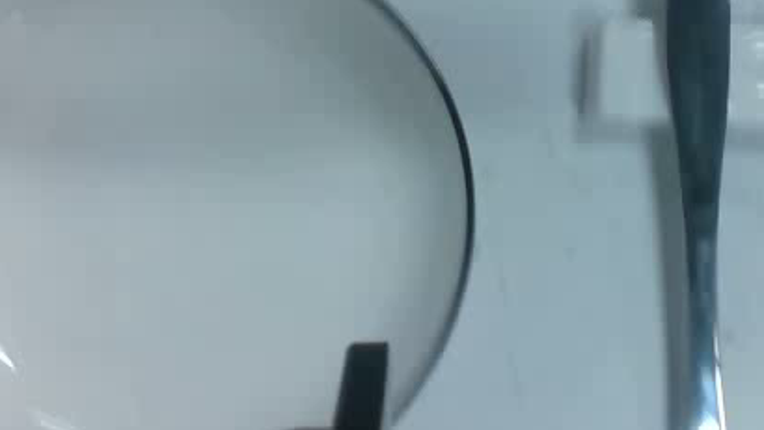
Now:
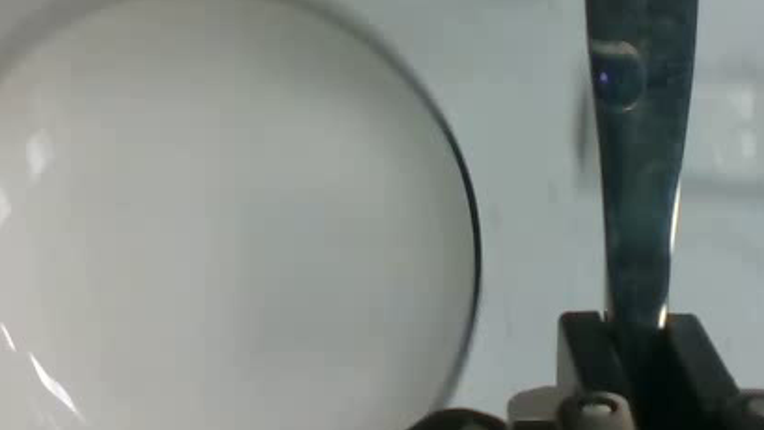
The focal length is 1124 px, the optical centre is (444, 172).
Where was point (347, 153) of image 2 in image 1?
[326, 103]
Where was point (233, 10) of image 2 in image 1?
out of view
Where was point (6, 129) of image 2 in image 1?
out of view
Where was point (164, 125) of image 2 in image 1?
[125, 73]
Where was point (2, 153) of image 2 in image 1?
out of view
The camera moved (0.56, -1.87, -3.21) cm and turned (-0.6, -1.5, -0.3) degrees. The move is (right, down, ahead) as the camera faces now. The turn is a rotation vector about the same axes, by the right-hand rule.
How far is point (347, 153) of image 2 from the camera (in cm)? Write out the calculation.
Same point in image 1: (326, 103)
Lens distortion: small
With the camera's turn undone = (326, 103) rotated by (0.6, 1.5, 0.3) degrees = (356, 91)
Parallax in y = 91 - 153 = -62 px
Pixels from centre = 91 - 172 = -81 px
Depth = (focal length · move down - pixels from centre · move ahead) / parallax = (1124 · (-1.87) - (-81) · (-3.21)) / (-62) = (-2101.88 - 260.01) / (-62) = -2361.89 / (-62) = 38.1 cm
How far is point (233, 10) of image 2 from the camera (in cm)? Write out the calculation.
Same point in image 1: out of view, so can't triangulate
Depth by eye ≈ 37.6 cm
